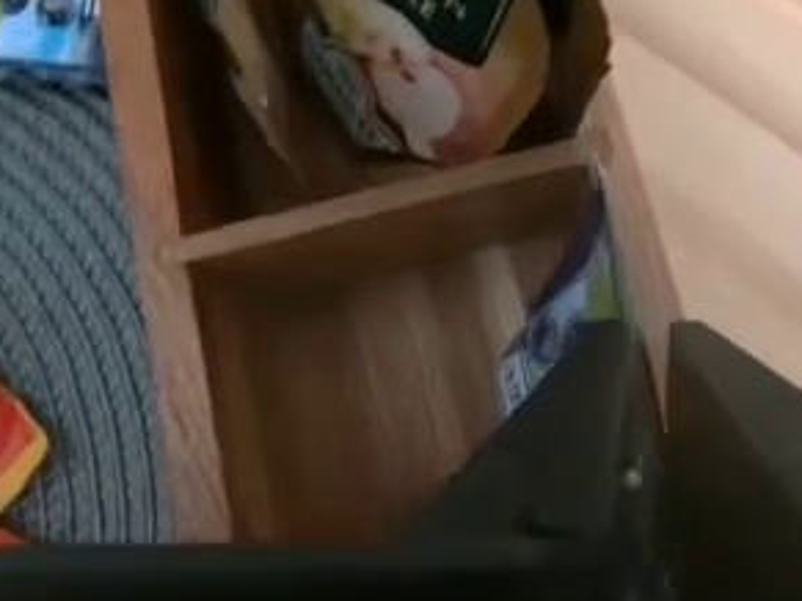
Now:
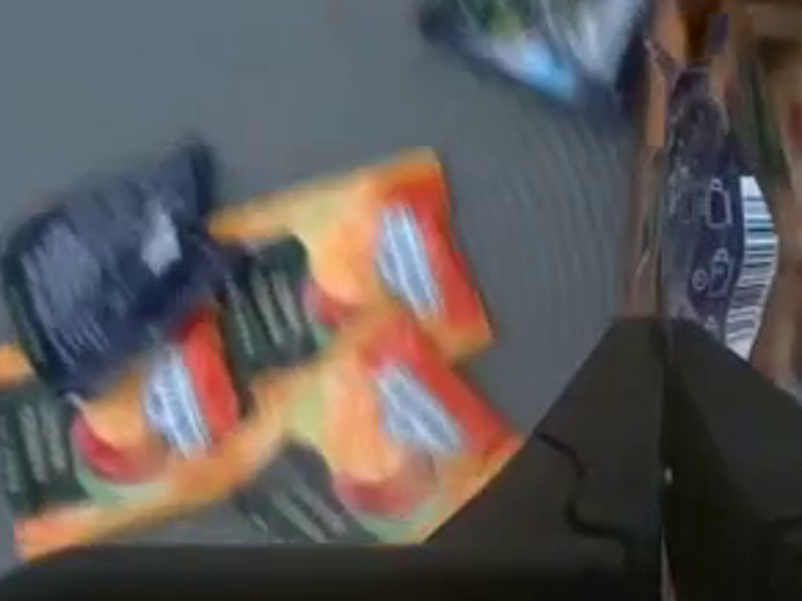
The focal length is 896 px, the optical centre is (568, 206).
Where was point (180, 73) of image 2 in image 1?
out of view
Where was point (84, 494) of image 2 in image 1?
out of view
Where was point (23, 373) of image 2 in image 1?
out of view
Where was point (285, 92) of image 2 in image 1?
out of view
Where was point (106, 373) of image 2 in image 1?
out of view
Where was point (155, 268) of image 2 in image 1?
out of view
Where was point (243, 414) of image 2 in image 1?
out of view
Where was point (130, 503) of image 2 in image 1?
out of view
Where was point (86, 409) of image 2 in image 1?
out of view
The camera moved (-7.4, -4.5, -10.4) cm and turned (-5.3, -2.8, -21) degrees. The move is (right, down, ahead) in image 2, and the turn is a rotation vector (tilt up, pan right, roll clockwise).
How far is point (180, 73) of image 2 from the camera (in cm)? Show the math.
Match in image 1: out of view, so can't triangulate
Depth ≈ 29.9 cm
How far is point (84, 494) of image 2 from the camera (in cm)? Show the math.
Match in image 1: out of view, so can't triangulate
Depth ≈ 26.9 cm
